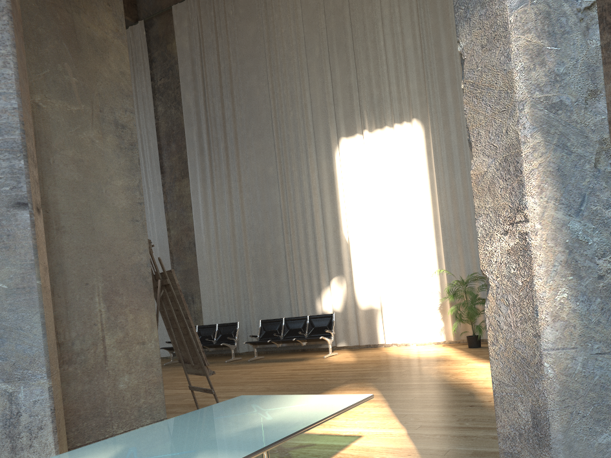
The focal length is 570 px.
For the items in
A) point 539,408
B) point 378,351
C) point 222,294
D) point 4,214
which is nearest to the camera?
point 539,408

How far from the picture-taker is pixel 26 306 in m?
3.12

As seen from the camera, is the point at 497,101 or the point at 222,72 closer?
the point at 497,101

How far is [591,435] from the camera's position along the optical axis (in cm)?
167

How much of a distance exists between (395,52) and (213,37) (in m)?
4.68

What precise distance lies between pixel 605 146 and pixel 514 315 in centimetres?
60

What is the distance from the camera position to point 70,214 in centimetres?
435

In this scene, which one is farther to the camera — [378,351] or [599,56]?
[378,351]

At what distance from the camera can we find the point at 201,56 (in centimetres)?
1428

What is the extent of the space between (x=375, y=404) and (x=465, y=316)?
18.5 ft

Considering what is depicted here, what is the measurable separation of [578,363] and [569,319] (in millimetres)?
136

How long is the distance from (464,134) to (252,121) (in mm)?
4870

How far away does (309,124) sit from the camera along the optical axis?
12712 mm

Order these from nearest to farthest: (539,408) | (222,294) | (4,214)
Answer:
(539,408)
(4,214)
(222,294)

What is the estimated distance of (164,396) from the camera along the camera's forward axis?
15.8 feet

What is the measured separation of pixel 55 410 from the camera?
3115 millimetres

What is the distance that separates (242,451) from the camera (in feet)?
7.08

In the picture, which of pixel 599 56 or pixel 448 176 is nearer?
pixel 599 56

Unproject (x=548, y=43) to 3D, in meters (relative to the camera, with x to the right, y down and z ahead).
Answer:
(0.74, -0.56, 1.82)

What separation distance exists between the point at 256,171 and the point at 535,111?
1167 cm

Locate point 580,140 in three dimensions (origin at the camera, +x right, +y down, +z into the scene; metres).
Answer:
(0.85, -0.27, 1.81)

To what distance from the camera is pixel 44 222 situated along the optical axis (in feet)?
13.6

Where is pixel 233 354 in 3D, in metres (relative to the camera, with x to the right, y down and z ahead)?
(-1.56, 2.70, 12.07)
